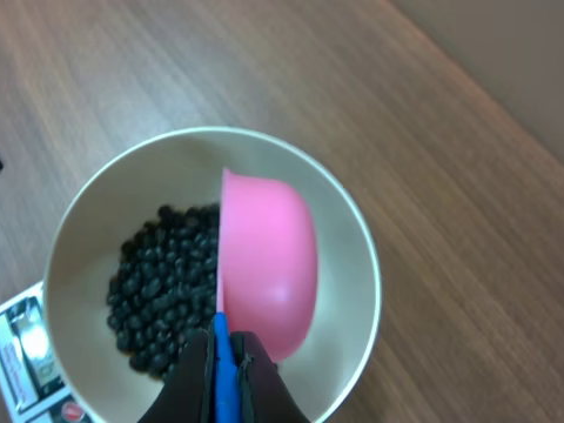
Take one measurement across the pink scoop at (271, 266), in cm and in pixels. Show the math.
Actual size ≈ 3.5 cm
Edge pixels: (218, 263), (317, 269)
Size in the image = √((317 - 218)² + (269 - 263)²) = 99 px
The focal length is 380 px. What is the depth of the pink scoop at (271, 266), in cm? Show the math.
Distance = focal length · actual size / size in the image = 380 · 3.5 / 99 = 13.4 cm
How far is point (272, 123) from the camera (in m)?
0.346
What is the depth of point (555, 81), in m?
0.313
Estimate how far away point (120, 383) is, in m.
0.205
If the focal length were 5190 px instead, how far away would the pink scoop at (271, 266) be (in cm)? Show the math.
Distance = focal length · actual size / size in the image = 5190 · 3.5 / 99 = 183.5 cm
